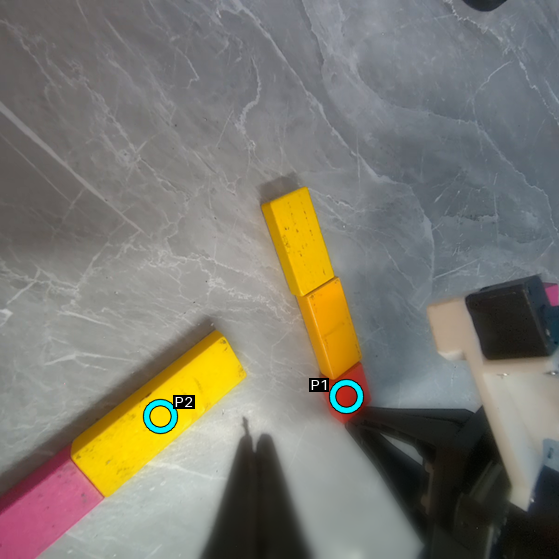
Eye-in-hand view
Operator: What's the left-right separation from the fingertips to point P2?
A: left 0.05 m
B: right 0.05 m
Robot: A: left 0.05 m
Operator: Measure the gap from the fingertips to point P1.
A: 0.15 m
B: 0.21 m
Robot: A: 0.15 m
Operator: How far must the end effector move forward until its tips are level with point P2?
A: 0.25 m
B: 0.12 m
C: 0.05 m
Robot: C: 0.05 m
